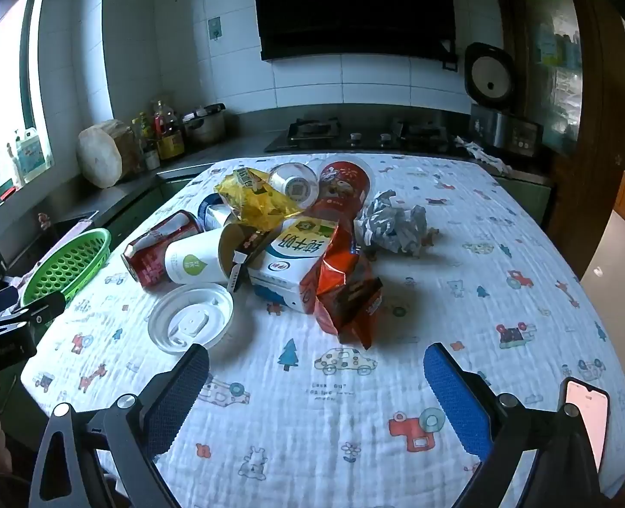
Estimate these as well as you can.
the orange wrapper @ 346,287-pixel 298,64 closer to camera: the orange wrapper @ 346,287
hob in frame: yep
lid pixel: 191,317
